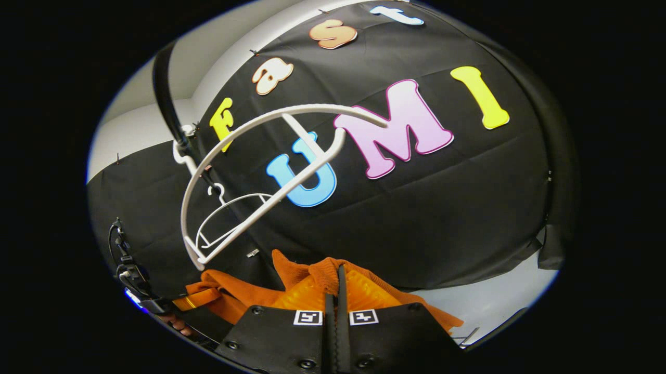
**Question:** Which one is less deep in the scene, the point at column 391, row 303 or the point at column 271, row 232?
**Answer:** The point at column 391, row 303.

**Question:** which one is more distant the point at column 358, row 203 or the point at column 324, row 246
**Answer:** The point at column 324, row 246.

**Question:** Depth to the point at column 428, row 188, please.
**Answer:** About 54.0 cm.

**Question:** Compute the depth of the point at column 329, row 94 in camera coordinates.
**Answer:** About 53.9 cm.

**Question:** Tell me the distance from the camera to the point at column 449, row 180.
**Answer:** About 50.4 cm.

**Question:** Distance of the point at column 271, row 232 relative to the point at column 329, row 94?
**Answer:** About 84.6 cm.

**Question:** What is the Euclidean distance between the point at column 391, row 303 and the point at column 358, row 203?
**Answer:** About 57.5 cm.

